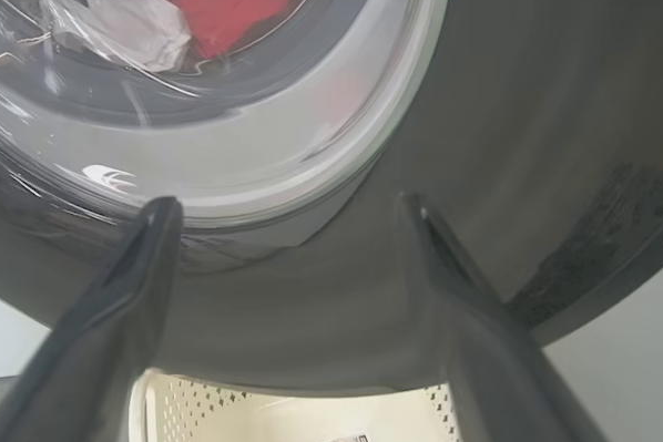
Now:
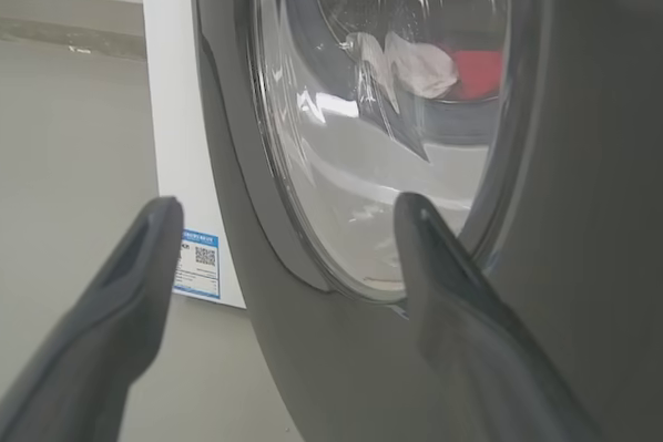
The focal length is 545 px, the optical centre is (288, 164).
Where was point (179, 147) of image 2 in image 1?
out of view
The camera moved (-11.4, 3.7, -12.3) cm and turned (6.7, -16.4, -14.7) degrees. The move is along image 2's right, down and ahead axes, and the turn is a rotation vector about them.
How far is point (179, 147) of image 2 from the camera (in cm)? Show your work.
Match in image 1: out of view, so can't triangulate
Depth ≈ 61.8 cm
